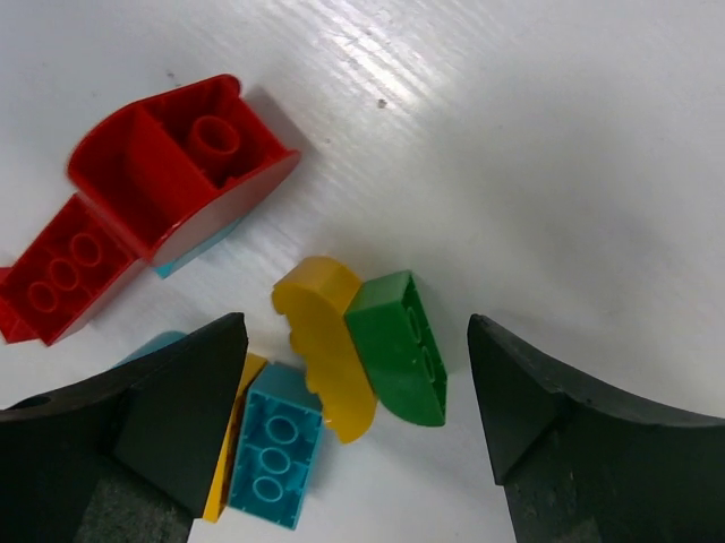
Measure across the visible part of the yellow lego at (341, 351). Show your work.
Real size ≈ 6.2 cm
Endpoints: (303, 260), (371, 423)
Apparent size = √((371 − 303)² + (423 − 260)²) = 177 px
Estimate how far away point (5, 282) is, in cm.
17.4
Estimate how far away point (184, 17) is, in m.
0.153
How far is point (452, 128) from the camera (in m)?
0.148
